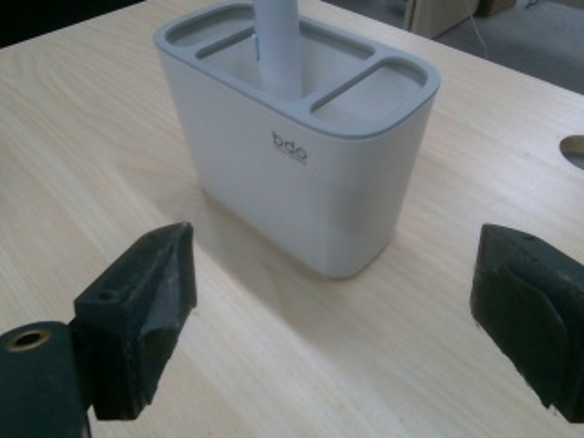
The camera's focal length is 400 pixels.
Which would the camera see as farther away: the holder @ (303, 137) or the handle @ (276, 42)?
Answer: The handle.
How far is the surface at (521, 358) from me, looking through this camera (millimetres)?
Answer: 82 millimetres.
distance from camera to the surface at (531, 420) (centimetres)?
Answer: 19.4 centimetres.
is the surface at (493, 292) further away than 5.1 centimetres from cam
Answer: Yes.
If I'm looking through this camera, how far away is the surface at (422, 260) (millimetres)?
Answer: 253 millimetres.
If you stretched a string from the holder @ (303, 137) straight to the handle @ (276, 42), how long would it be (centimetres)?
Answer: 7.2 centimetres.
